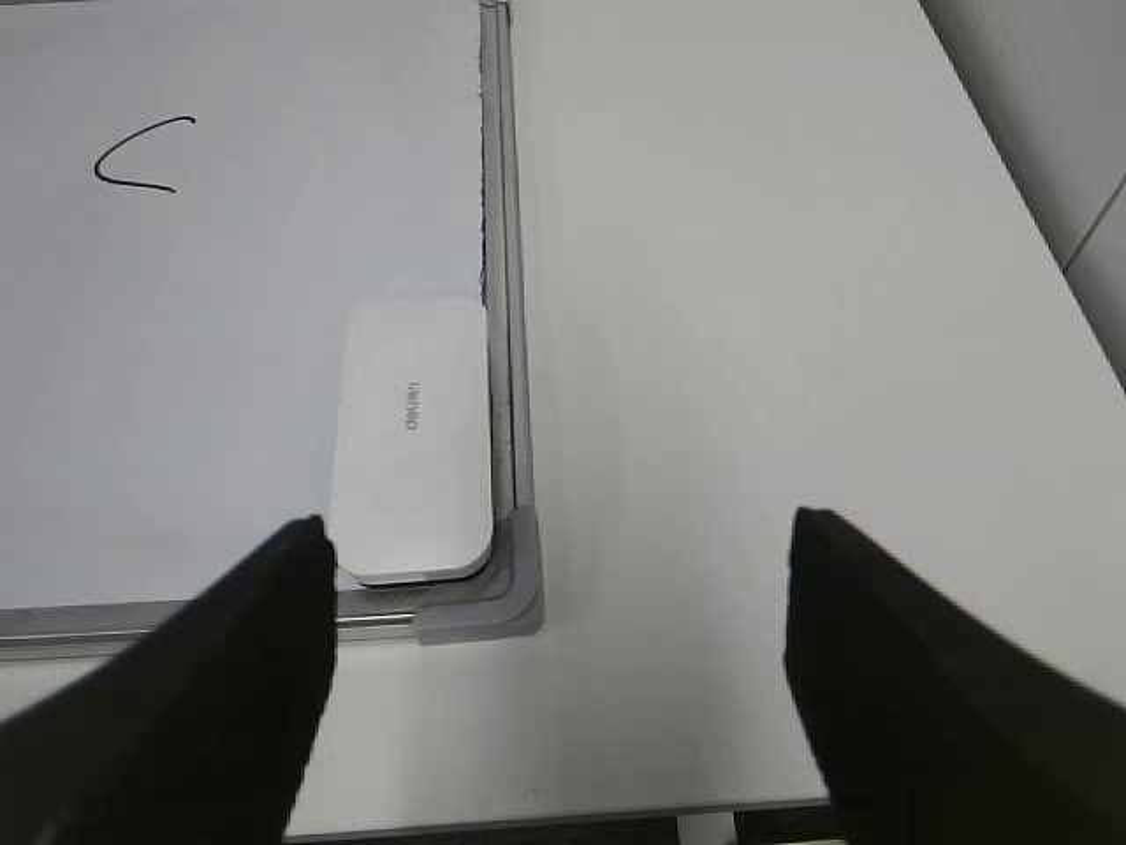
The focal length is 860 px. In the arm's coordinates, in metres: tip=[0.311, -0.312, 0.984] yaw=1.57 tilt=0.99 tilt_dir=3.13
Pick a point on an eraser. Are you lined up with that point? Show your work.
Eraser: at (412, 439)
Going straight down, the gripper lands at: (542, 791)
Gap right in the image ≈ -0.052 m
Gap up in the image ≈ 0.129 m
Image right, in the arm's axes = (cos(yaw), sin(yaw)) = (cos(1.57), sin(1.57)) = (0.001, 1.000)
Image up, in the arm's axes = (-sin(yaw), cos(yaw)) = (-1.000, 0.001)
Move = gap right × image right + gap up × image up = -0.052 × (0.001, 1.000) + 0.129 × (-1.000, 0.001) = (-0.129, -0.052) m
Target = tip + move = (0.311, -0.312) + (-0.129, -0.052) = (0.182, -0.364) m
Length of the move = √((-0.129)² + (-0.052)²) = 0.139 m
Lined up (within 0.02 m)? 0.139 ≥ 0.02, so no
